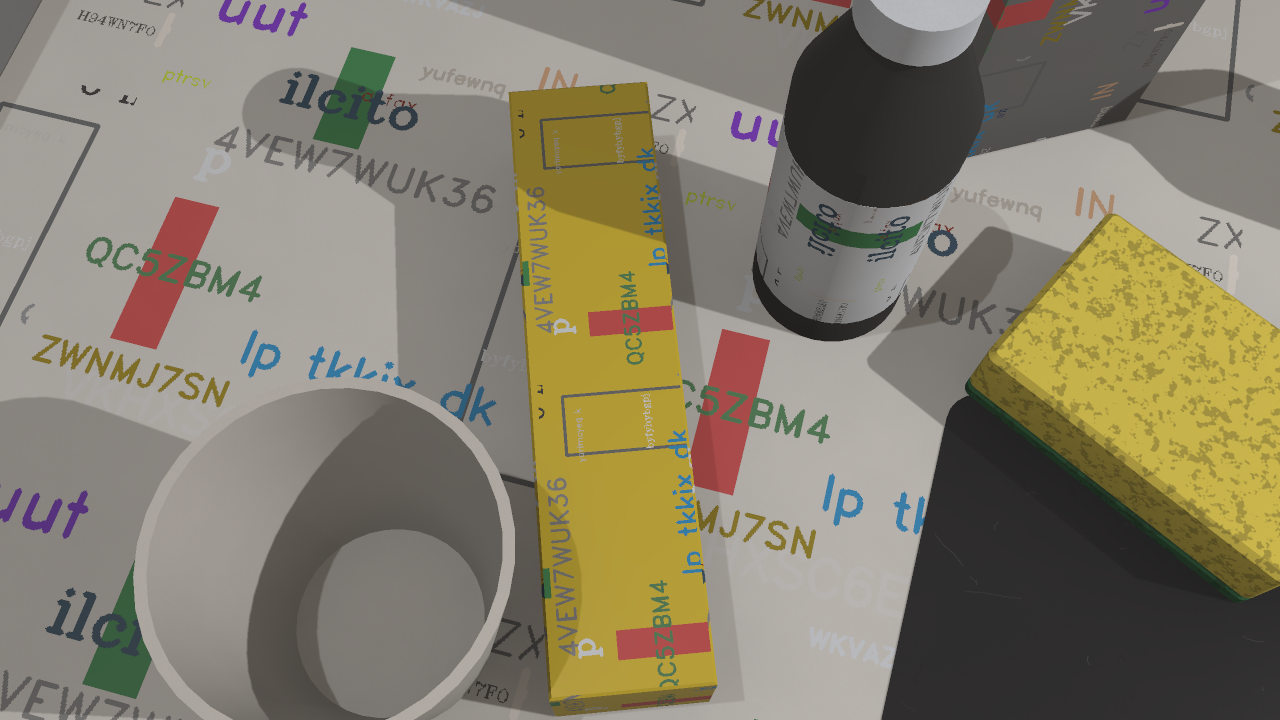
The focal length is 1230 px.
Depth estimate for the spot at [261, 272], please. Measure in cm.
41.8 cm
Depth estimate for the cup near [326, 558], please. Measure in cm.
37.7 cm
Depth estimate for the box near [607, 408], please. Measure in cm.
36.0 cm
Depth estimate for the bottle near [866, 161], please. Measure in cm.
31.1 cm
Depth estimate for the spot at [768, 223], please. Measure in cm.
37.7 cm
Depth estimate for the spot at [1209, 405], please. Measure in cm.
37.0 cm
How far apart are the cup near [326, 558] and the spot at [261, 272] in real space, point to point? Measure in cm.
10.5 cm
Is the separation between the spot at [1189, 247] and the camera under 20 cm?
No
